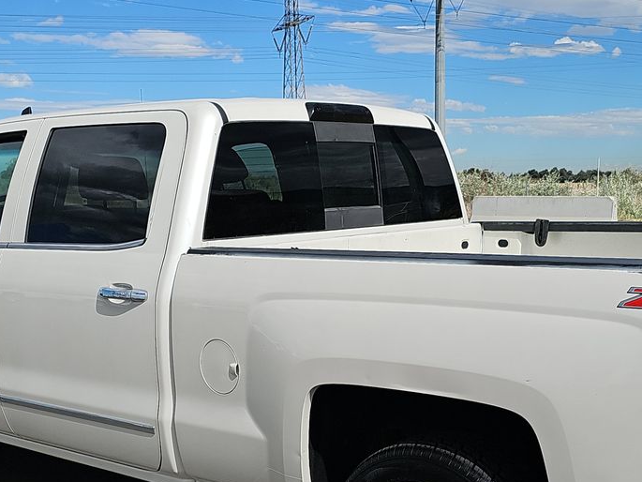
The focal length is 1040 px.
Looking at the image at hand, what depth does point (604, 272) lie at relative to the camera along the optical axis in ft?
8.97

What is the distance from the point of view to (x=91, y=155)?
4.58m

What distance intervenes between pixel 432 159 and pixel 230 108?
1.33 metres

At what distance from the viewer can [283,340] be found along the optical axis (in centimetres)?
354

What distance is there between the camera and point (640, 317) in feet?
8.60

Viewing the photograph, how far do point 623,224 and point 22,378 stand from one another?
110 inches

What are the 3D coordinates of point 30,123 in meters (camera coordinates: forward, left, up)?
(4.89, 1.28, 0.51)

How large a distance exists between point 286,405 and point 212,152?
1.14 m

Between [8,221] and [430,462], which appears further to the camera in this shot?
[8,221]

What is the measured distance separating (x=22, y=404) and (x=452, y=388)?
2.38 m

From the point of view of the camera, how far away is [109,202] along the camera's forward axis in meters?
4.45

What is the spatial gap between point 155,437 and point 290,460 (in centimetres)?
72

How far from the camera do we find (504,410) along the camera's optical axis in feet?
9.87

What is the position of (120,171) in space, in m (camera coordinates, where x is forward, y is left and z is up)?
(4.43, 0.81, 0.28)

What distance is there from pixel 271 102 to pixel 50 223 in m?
1.09

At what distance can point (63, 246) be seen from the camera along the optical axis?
4.53m

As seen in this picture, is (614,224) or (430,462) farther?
(614,224)

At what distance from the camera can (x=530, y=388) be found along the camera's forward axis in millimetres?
2842

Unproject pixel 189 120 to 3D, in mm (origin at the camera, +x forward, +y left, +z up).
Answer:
(4206, 502, 461)

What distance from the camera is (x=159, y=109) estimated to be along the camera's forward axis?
435cm
